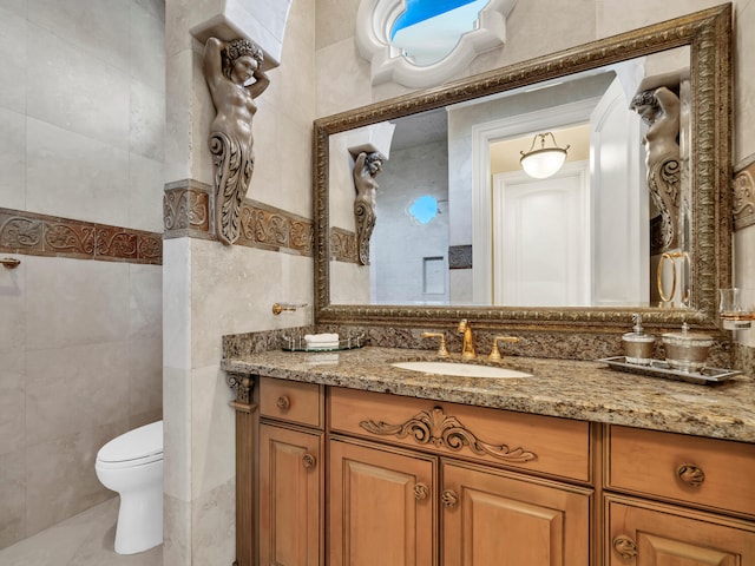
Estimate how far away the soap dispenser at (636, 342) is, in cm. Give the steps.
Edges: (637, 313), (637, 364)
Physical span ≈ 16.0 cm
Span in the image = 364 - 313 = 51 px
Focal length ≈ 360 px
Distance = focal length × physical span / span in the image = 360 × 16.0 / 51 = 112.9 cm
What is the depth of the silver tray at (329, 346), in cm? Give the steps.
Edges: (281, 344), (367, 342)
Physical span ≈ 39.3 cm
Span in the image = √((367 - 281)² + (344 - 342)²) = 86 px
Distance = focal length × physical span / span in the image = 360 × 39.3 / 86 = 164.5 cm
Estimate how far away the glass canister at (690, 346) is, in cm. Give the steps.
Edges: (661, 341), (713, 341)
Physical span ≈ 14.8 cm
Span in the image = 713 - 661 = 52 px
Distance = focal length × physical span / span in the image = 360 × 14.8 / 52 = 102.5 cm
